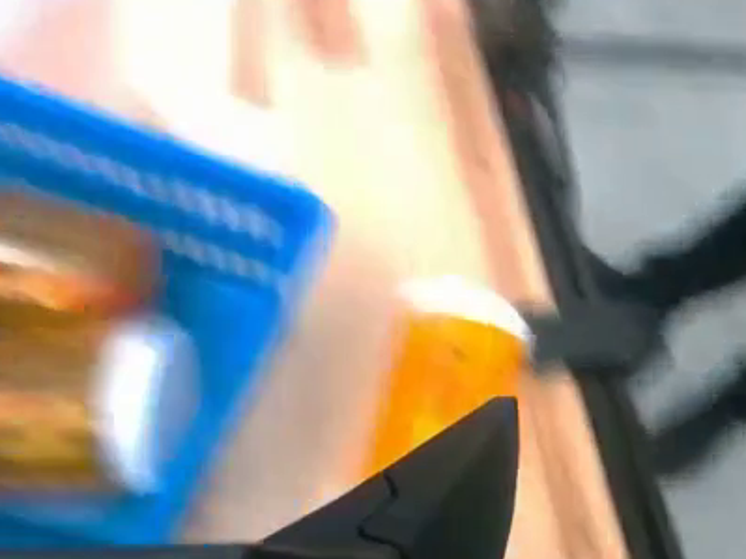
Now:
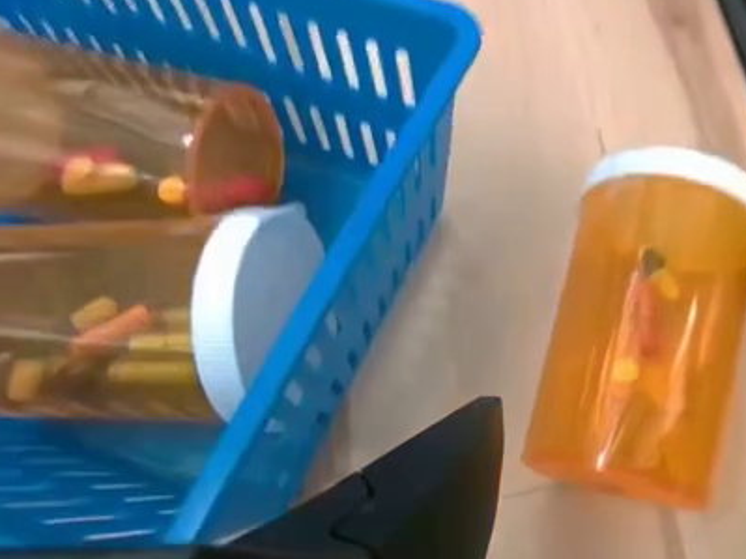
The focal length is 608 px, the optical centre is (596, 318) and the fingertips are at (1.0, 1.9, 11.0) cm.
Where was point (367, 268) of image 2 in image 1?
[245, 376]
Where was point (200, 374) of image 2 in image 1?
[111, 462]
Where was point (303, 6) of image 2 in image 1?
[193, 178]
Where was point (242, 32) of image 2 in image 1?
[141, 187]
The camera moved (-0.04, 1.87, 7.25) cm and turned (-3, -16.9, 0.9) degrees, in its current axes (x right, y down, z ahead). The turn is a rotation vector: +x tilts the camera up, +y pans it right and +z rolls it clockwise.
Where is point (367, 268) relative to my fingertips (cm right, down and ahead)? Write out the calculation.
Match in image 1: (245, 376)
Lens distortion: small
With the camera's turn undone = (245, 376) rotated by (3, 16.9, -0.9) degrees = (456, 343)
Disparity in x = 456 - 367 = 89 px
Pixels from centre = 456 - 596 = -140 px
Depth = (focal length × move right - pixels from centre × move ahead) / disparity = (608 × (-0.04) - (-140) × 7.25) / 89 = (-24.32 - (-1015)) / 89 = 990.68 / 89 = 11.1 cm
Right of the camera = (x - centre x) × depth / focal length = (367 - 596) × 11.1 / 608 = -4.2 cm
Down from the camera = (y - centre y) × depth / focal length = (268 - 318) × 11.1 / 608 = -0.9 cm
From the fingertips = (right, down, depth) - fingertips = (-4.2, -0.9, 11.1) - (1.0, 1.9, 11.0) = (-5.2, -2.8, 0.1) cm
Between the fingers? no
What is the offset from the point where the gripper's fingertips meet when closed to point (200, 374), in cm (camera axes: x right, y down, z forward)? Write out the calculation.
Match in image 1: (111, 462)
Lens distortion: small
With the camera's turn undone = (111, 462) rotated by (3, 16.9, -0.9) degrees = (359, 414)
Disparity in x = 359 - 200 = 159 px
Pixels from centre = 359 - 596 = -237 px
Depth = (focal length × move right - pixels from centre × move ahead) / disparity = (608 × (-0.04) - (-237) × 7.25) / 159 = (-24.32 - (-1718.25)) / 159 = 1693.93 / 159 = 10.7 cm
Right of the camera = (x - centre x) × depth / focal length = (200 - 596) × 10.7 / 608 = -7.0 cm
Down from the camera = (y - centre y) × depth / focal length = (374 - 318) × 10.7 / 608 = 1.0 cm
From the fingertips = (right, down, depth) - fingertips = (-7.0, 1.0, 10.7) - (1.0, 1.9, 11.0) = (-8.0, -0.9, -0.3) cm
Between the fingers? no
